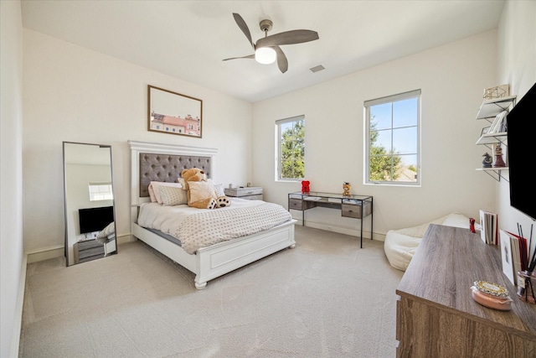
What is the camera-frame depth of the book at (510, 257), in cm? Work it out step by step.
Edges: (509, 232), (513, 285)
Physical size across the view ≈ 26.8 cm
Size in the image = √((513 - 509)² + (285 - 232)²) = 53 px
Focal length ≈ 210 px
Distance = focal length · physical size / size in the image = 210 · 26.8 / 53 = 106.2 cm
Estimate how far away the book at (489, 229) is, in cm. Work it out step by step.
Edges: (488, 211), (488, 244)
Physical size across the view ≈ 24.8 cm
Size in the image = 244 - 211 = 33 px
Distance = focal length · physical size / size in the image = 210 · 24.8 / 33 = 157.8 cm
